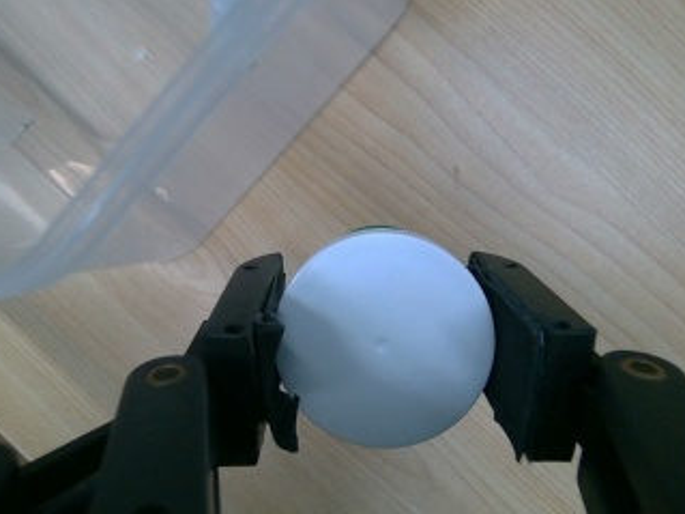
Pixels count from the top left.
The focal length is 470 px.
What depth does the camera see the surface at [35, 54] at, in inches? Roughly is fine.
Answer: 8
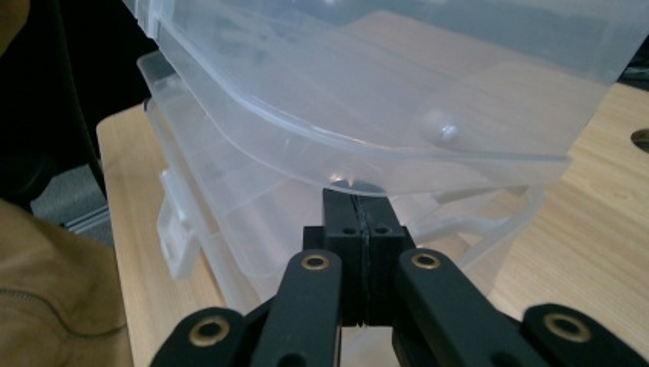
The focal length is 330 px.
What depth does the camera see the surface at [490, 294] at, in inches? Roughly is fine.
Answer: 10
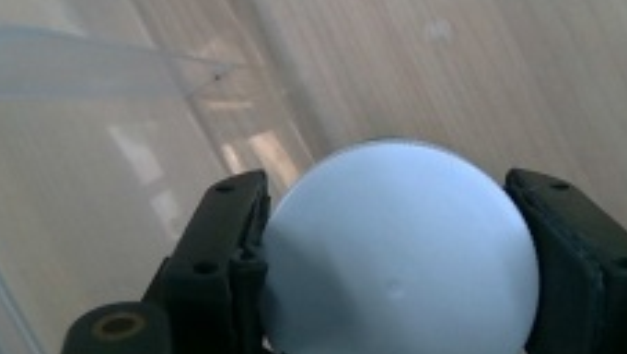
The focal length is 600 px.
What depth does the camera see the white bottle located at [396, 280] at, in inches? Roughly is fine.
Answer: 3
